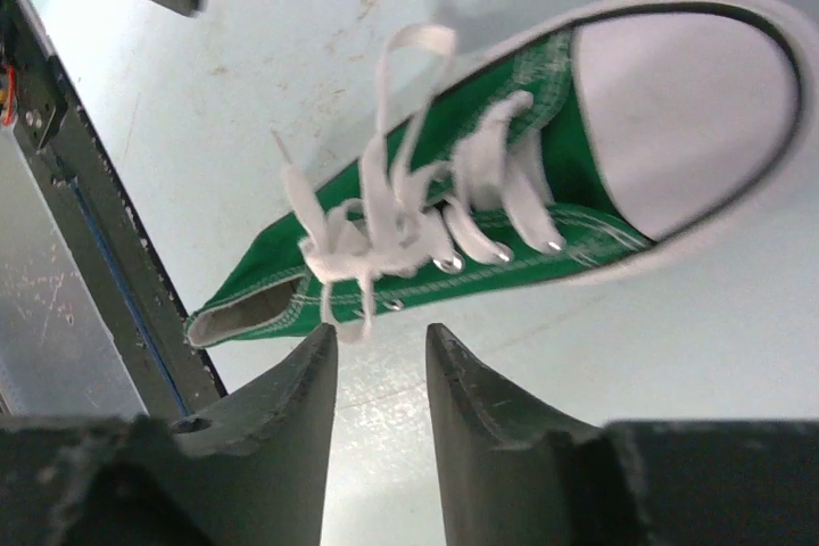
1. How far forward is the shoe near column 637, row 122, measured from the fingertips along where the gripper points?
Approximately 43 mm.
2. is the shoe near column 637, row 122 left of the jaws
no
